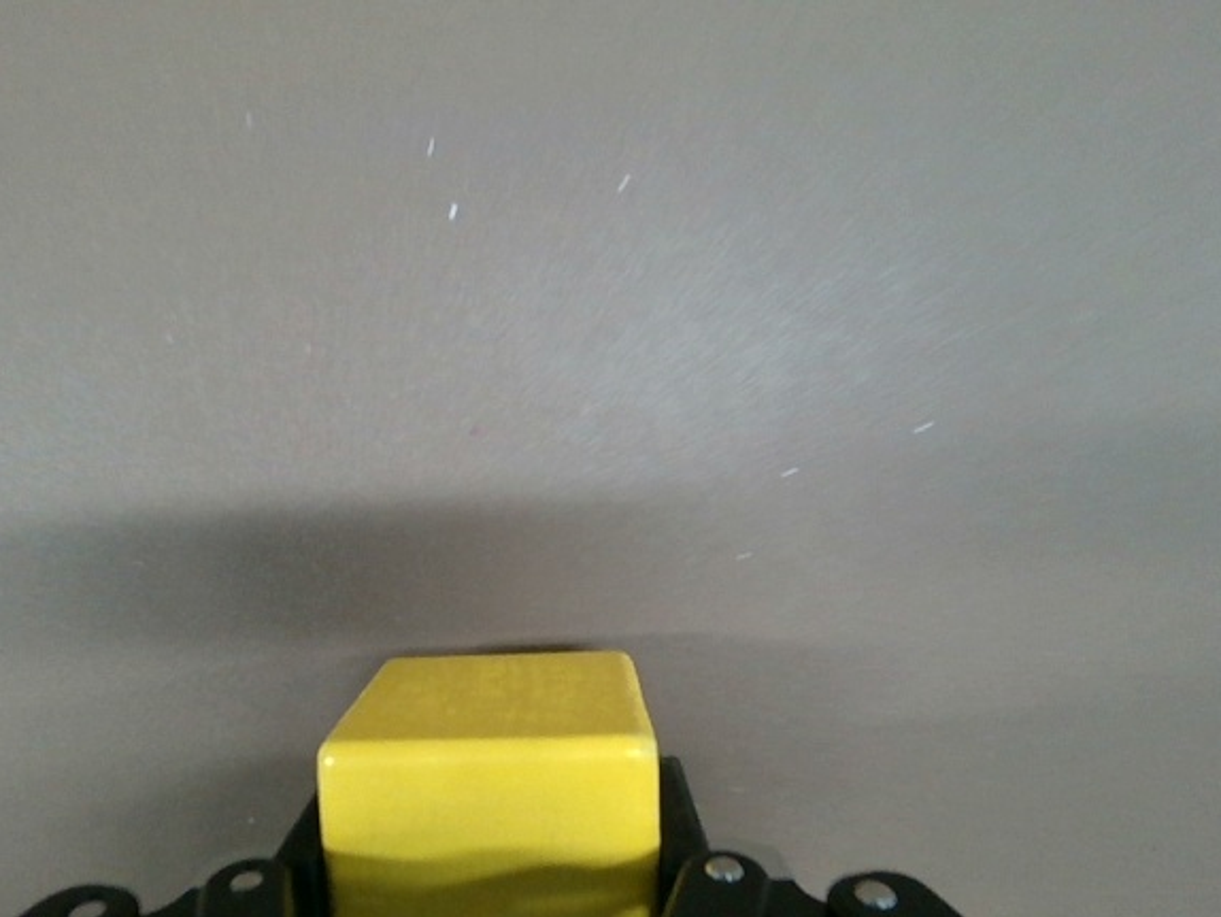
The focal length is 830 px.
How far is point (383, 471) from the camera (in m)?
0.17
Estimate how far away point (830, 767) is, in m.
0.18
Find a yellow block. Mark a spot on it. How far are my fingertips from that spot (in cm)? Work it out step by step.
Where the fingertips would meet: at (508, 813), depth ≈ 16.4 cm
Yellow block: at (488, 781), depth ≈ 12.2 cm
Ahead = object depth - fingertip depth = 12.2 - 16.4 = -4.2 cm
Right of the fingertips ≈ 0.0 cm
Down from the fingertips ≈ -2.0 cm
Distance = sqrt(ahead^2 + right^2 + down^2) = sqrt((-4.2)^2 + 0.0^2 + (-2.0)^2) = 4.7 cm
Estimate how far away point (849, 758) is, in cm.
17.6
